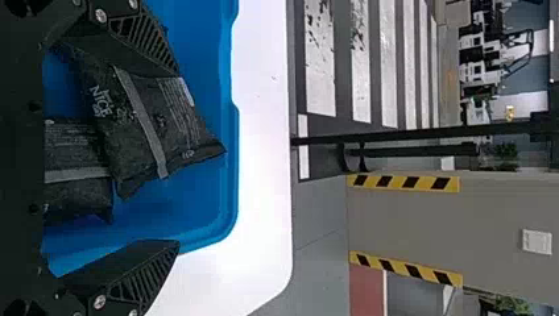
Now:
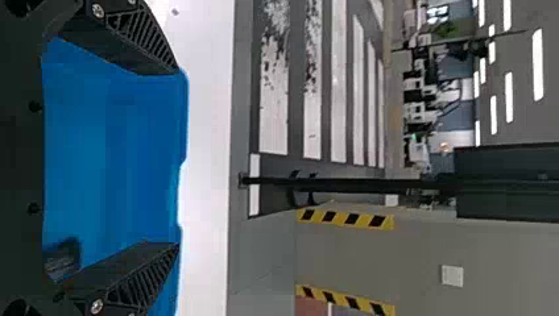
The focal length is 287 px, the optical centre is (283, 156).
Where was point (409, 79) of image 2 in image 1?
[466, 36]
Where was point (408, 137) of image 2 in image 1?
[465, 102]
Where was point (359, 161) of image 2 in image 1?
[412, 125]
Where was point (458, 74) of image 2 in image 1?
[528, 25]
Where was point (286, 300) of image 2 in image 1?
[340, 267]
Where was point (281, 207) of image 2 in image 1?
[332, 171]
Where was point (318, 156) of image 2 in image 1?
[368, 119]
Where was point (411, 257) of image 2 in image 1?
[483, 221]
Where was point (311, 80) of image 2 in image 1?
[358, 37]
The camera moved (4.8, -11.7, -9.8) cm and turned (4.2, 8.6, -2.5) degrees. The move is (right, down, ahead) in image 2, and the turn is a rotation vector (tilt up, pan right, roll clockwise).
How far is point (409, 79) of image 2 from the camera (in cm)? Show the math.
In image 1: (466, 36)
Lens distortion: small
Without the rotation = (466, 36) rotated by (-4.2, -8.6, 2.5) degrees = (411, 75)
Shift in y = 75 - 79 = -4 px, too small to triangulate
Depth: about 839.4 cm
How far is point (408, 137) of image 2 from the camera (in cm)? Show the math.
In image 1: (465, 102)
Lens distortion: small
Without the rotation = (465, 102) rotated by (-4.2, -8.6, 2.5) degrees = (410, 133)
Shift in y = 133 - 137 = -4 px, too small to triangulate
Depth: about 837.3 cm
